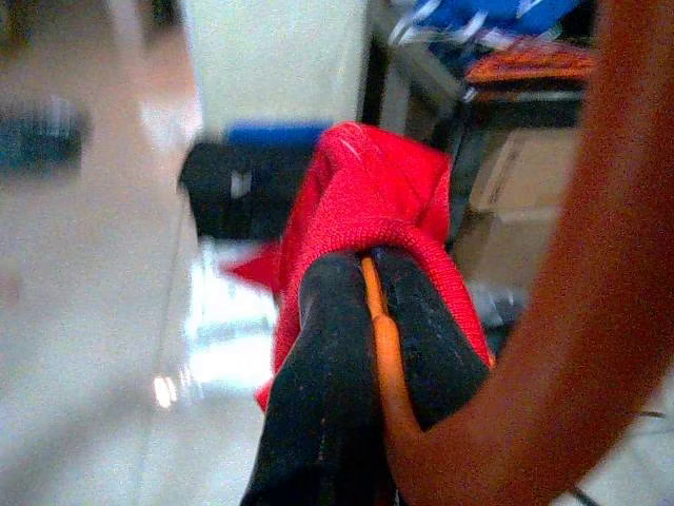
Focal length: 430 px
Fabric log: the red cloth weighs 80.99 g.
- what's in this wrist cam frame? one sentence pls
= A gripper with black and orange parts holds a red knitted cloth above a shiny, light-colored floor, with a blurry black box and shelving behind it.
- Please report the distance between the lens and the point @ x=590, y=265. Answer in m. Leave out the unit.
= 0.050
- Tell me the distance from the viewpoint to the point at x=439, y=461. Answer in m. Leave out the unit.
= 0.060
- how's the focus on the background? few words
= Blurry, out of focus
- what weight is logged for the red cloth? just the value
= 80.99 g
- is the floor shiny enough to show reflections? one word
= Yes
